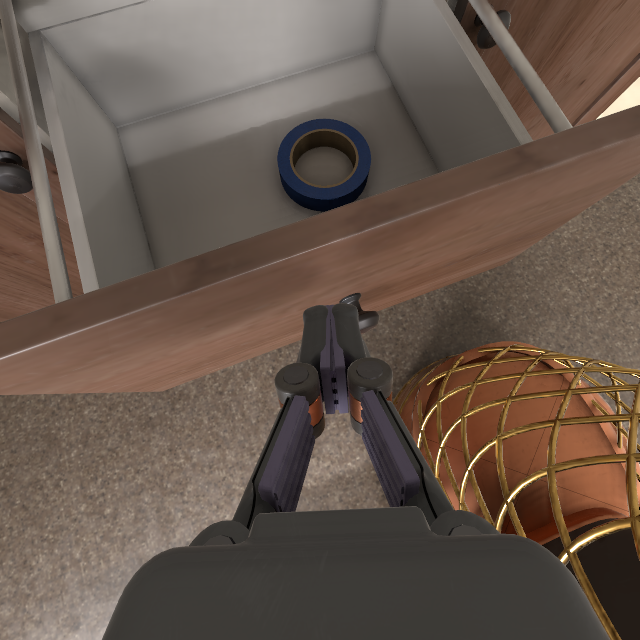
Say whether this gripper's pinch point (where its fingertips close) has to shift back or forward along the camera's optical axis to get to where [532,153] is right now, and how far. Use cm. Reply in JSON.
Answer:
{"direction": "forward", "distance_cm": 2.3}

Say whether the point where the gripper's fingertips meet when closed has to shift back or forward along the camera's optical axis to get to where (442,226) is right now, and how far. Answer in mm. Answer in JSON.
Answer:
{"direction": "forward", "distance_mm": 45}

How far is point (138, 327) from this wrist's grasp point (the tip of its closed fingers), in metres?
0.103

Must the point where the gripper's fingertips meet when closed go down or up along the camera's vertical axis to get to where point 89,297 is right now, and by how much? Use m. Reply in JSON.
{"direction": "up", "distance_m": 0.021}

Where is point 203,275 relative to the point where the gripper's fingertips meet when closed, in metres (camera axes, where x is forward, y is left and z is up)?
(0.009, 0.061, 0.031)

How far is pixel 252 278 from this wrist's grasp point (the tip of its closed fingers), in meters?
0.053

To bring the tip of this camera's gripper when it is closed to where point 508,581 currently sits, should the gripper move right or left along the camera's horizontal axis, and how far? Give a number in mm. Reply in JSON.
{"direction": "right", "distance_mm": 20}

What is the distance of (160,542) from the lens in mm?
805

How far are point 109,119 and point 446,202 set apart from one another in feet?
1.493

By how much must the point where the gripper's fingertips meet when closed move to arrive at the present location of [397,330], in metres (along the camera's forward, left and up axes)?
(0.791, -0.231, -0.022)

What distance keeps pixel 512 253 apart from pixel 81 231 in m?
0.422

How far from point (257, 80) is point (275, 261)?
0.404 meters

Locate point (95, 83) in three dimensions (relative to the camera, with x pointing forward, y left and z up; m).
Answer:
(0.350, 0.258, 0.272)

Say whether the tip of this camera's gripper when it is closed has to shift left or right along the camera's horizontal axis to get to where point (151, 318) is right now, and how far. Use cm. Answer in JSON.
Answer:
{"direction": "left", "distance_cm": 9.1}

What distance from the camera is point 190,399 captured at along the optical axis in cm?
88.5

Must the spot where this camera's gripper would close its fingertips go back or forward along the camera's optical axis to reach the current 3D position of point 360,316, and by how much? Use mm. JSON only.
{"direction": "forward", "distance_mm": 106}

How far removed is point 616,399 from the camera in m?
0.609

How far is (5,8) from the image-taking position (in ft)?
0.841

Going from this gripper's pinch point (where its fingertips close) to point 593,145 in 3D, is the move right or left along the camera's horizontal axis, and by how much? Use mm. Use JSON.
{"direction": "right", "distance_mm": 138}

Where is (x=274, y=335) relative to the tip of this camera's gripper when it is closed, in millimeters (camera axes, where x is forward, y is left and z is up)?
(159, 50, -5)
